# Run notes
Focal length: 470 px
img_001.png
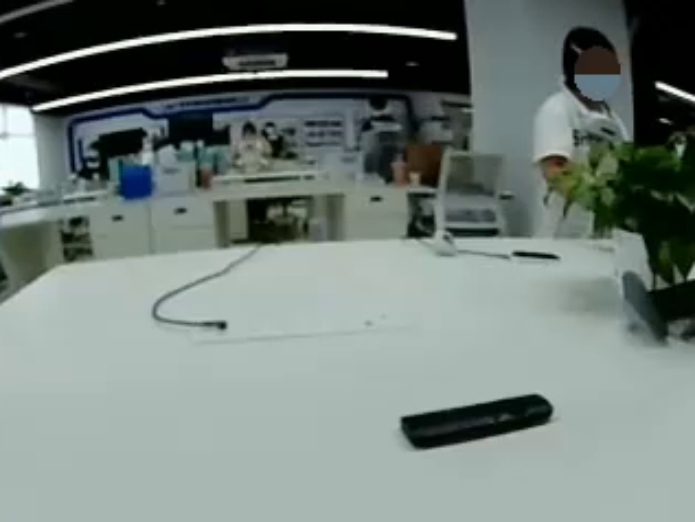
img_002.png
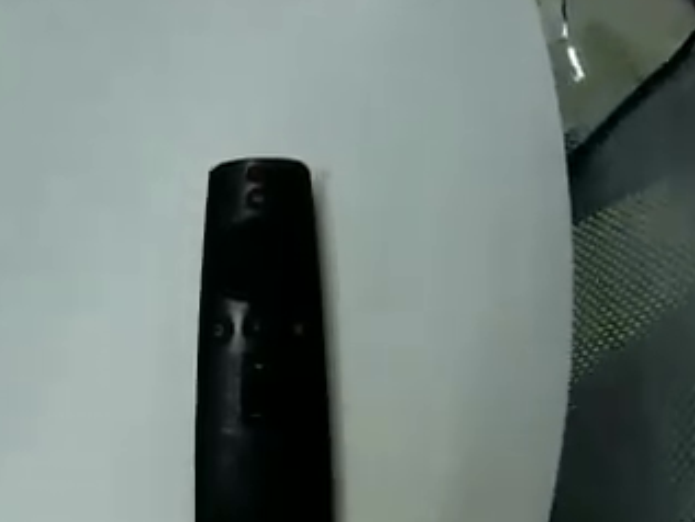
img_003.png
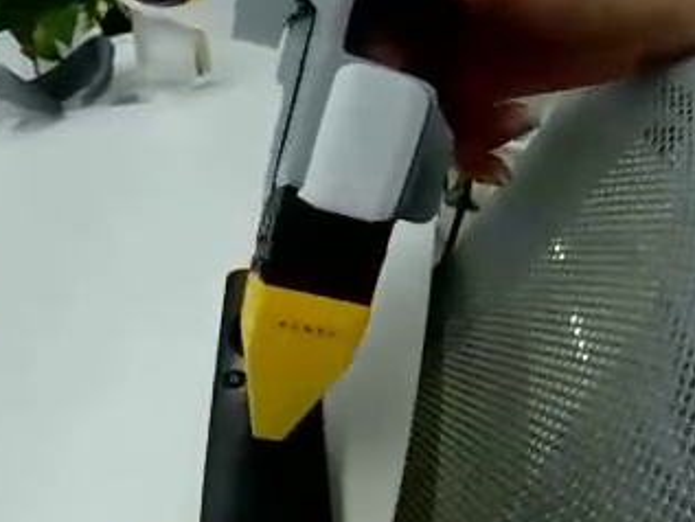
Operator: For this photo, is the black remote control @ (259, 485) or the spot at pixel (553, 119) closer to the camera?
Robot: black remote control @ (259, 485)
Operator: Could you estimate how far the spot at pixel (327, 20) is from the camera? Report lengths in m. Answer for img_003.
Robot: 0.091
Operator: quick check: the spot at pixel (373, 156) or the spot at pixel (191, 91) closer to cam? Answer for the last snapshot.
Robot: spot at pixel (373, 156)
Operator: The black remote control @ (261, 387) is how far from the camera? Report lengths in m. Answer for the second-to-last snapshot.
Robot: 0.117
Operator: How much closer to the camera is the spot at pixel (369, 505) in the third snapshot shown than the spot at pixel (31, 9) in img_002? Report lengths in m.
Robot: 0.117
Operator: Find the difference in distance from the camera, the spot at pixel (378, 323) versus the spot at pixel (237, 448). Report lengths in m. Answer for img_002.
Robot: 0.050
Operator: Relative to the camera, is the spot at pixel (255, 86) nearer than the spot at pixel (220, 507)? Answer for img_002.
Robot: no
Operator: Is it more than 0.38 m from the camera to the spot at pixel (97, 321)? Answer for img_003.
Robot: no
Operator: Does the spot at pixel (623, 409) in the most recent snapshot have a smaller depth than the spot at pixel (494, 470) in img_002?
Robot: yes
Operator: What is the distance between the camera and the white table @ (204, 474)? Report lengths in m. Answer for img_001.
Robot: 0.328
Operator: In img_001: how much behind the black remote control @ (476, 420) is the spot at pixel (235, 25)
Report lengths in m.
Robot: 3.712
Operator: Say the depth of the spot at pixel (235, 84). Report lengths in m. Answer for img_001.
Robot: 4.648
